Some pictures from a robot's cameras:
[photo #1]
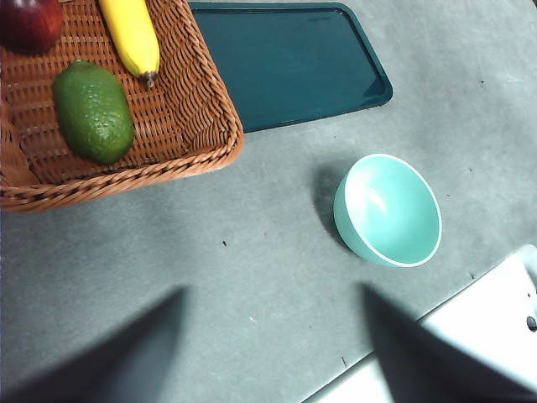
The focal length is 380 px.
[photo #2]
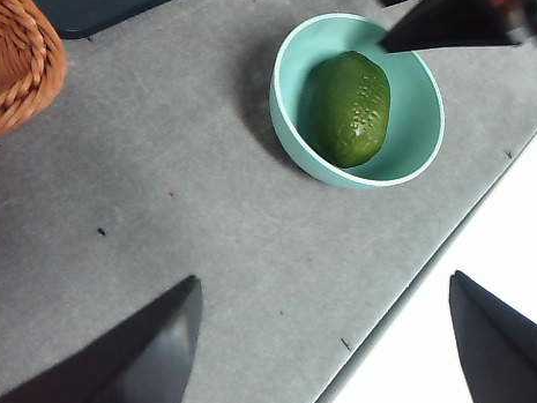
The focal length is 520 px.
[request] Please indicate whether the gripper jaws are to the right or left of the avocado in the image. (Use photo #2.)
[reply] left
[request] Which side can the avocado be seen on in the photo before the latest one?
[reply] left
